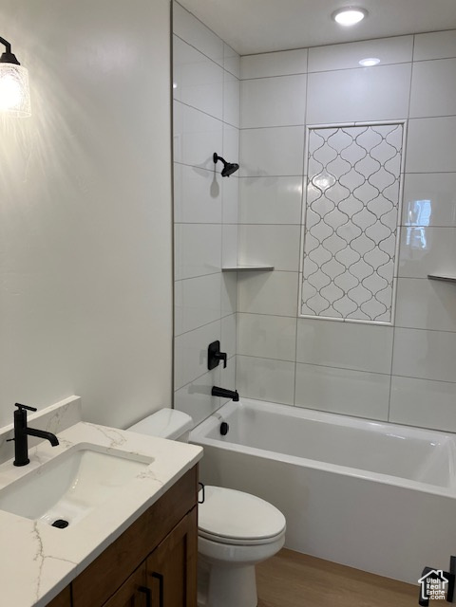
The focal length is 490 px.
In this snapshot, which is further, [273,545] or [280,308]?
[280,308]

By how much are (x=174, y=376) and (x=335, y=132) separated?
5.43ft

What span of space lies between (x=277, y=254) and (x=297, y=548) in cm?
164

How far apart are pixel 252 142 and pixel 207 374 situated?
4.72 feet

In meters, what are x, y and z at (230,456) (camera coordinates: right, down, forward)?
(0.01, 0.79, 2.50)

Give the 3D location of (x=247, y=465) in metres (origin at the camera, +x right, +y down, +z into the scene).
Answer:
(0.10, 0.82, 2.47)

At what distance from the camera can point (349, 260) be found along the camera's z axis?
286 centimetres

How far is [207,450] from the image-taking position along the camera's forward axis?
2.55m

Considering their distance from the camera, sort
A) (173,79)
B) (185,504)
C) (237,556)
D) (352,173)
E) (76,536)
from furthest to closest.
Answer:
(352,173) → (173,79) → (237,556) → (185,504) → (76,536)

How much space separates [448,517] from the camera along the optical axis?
2.13 metres

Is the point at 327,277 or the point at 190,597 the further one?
the point at 327,277

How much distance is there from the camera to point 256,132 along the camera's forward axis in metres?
2.98

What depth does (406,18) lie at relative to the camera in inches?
93.7

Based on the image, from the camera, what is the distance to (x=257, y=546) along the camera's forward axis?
1.89m

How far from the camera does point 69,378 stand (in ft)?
5.67

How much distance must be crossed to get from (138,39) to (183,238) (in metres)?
0.89

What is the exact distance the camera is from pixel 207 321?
2766mm

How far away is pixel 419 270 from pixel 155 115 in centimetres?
163

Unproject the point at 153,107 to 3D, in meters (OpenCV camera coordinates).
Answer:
(-0.33, -0.86, 2.12)

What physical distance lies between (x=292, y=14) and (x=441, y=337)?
1848 millimetres

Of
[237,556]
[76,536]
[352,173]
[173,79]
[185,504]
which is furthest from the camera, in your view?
[352,173]

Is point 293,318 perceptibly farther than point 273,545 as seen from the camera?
Yes

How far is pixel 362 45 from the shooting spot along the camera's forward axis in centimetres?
267
